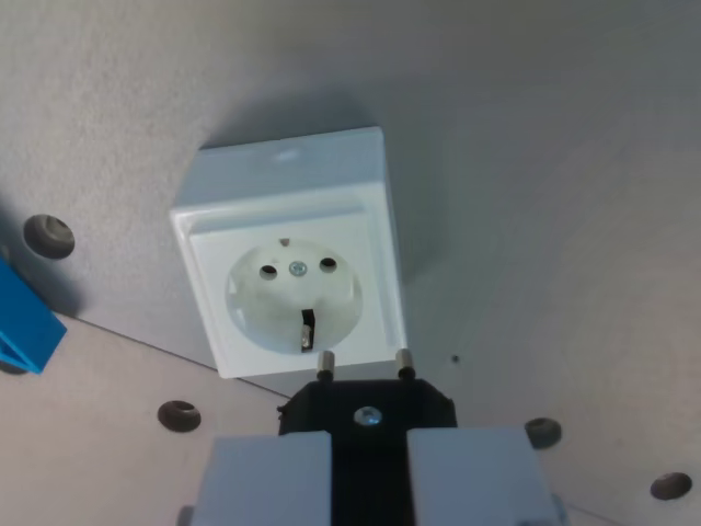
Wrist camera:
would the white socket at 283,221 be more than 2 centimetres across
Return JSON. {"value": true}
